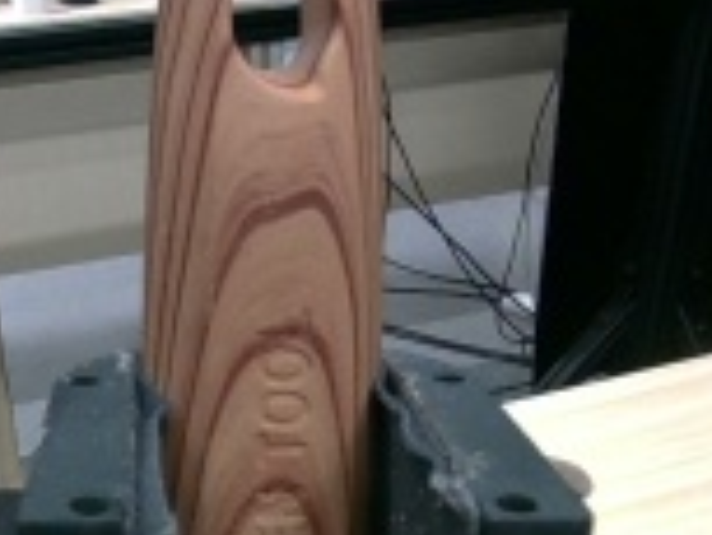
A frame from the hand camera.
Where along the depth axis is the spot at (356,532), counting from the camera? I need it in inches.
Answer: roughly 4.0 inches
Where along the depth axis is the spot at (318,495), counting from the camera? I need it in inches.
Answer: roughly 3.9 inches
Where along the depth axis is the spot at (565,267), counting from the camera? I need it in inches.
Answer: roughly 60.7 inches
